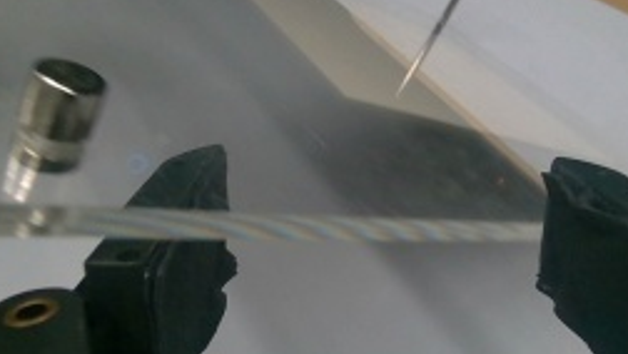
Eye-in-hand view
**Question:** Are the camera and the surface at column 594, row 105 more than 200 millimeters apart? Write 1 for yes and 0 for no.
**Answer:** 1

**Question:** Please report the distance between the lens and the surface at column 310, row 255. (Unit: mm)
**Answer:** 257 millimeters.

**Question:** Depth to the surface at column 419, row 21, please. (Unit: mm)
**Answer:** 421 millimeters.

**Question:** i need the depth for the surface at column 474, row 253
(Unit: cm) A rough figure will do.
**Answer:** 26 centimeters.

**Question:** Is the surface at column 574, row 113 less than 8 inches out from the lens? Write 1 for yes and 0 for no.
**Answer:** 0

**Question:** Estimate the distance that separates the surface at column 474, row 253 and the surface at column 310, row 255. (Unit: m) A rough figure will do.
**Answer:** 0.08 meters.

